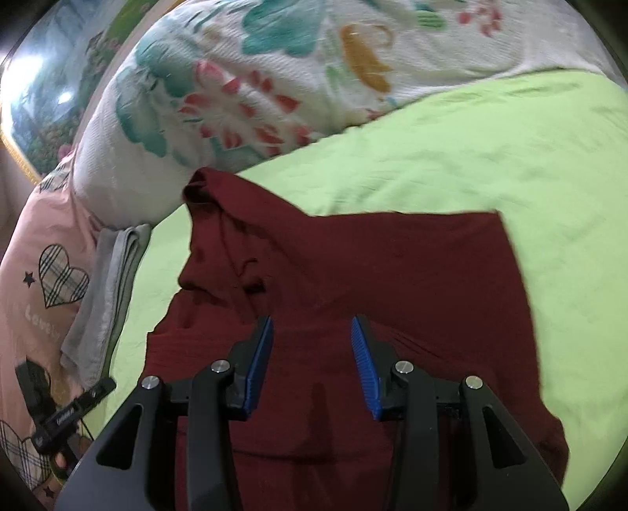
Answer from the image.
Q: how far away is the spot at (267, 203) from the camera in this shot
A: 29.1 centimeters
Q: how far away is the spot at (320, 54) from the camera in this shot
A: 26.1 centimeters
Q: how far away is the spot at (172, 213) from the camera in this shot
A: 49.8 centimeters
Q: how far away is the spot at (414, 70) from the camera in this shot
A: 25.4 centimeters
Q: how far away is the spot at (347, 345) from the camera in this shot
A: 17.9 centimeters
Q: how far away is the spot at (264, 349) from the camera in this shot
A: 9.5 centimeters
